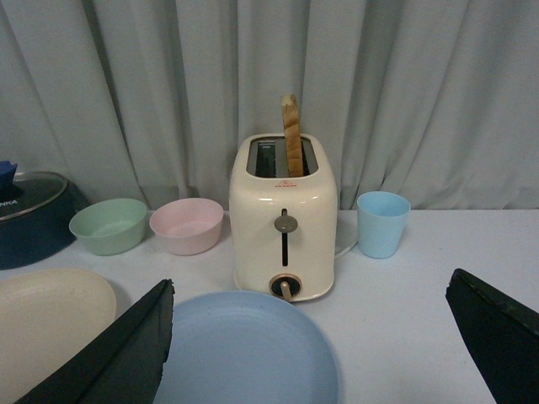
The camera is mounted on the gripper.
- how much to move the arm left or right and up or down so it lines up with the light blue plate located at column 244, row 349
- 3.6 cm left / 25.3 cm down
- If we only count the gripper's forward direction, how far is the light blue plate located at column 244, row 349 from the fingertips?
- 16.5 cm
